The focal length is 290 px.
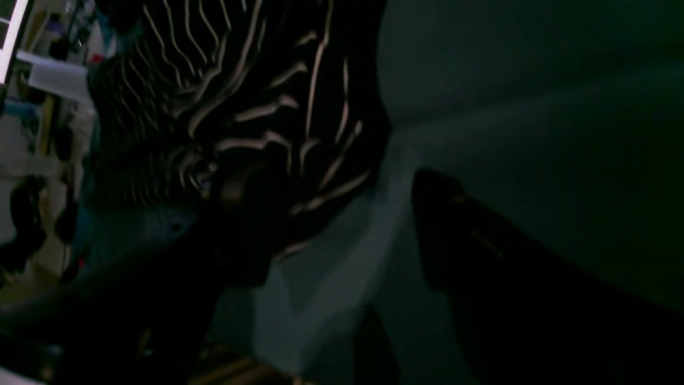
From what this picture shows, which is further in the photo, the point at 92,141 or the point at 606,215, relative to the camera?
the point at 92,141

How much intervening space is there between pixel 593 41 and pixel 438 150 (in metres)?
0.079

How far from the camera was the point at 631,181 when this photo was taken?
0.377 ft

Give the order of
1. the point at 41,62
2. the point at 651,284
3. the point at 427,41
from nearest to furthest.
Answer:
1. the point at 651,284
2. the point at 427,41
3. the point at 41,62

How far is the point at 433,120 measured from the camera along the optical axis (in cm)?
16.4

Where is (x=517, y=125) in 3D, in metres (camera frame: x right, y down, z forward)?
(0.084, -0.032, 0.140)

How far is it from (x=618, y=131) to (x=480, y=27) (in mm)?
83

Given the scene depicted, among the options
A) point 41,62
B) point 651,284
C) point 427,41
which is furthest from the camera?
point 41,62

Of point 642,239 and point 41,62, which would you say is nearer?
point 642,239

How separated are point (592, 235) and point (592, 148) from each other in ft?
0.120

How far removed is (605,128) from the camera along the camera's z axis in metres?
0.121

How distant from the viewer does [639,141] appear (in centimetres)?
11.5

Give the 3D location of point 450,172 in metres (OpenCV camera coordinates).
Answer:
(0.057, -0.011, 0.156)

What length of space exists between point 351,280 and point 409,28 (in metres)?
0.160

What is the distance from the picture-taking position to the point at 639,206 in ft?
0.370

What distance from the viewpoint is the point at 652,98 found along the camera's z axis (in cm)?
11.4

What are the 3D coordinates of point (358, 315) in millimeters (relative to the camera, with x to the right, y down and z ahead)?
(10, 75, 180)

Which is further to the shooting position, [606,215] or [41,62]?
[41,62]

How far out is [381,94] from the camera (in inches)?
6.68

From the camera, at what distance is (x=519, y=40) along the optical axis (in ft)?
0.470

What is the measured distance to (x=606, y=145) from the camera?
0.120m

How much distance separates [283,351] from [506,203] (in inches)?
7.08

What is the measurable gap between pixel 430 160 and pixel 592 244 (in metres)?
0.080
